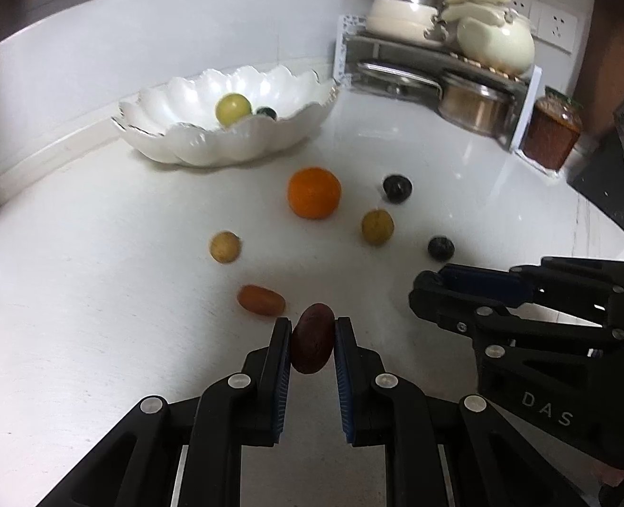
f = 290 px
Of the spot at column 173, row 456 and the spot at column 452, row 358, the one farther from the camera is the spot at column 452, row 358.
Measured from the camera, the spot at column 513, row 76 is 0.353 metres away.
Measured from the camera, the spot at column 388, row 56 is 0.602 metres away.
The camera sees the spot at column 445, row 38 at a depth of 0.408 metres.
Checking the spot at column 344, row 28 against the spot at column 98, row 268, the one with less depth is the spot at column 98, row 268.
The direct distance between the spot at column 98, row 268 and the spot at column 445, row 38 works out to 0.648 metres.
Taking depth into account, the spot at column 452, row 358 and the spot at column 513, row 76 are 0.505 metres apart.
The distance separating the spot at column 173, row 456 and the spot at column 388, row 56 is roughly 0.811 metres.
